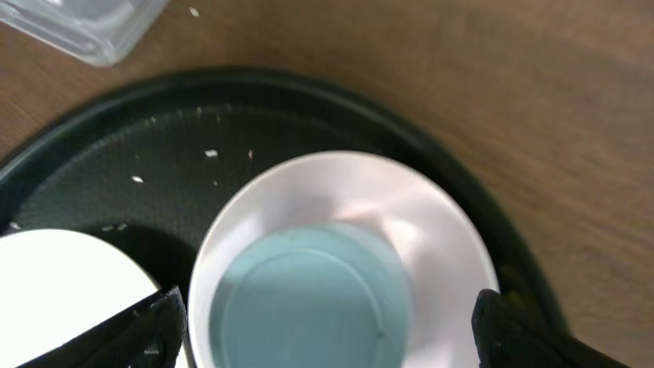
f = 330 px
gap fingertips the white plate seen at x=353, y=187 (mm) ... 63
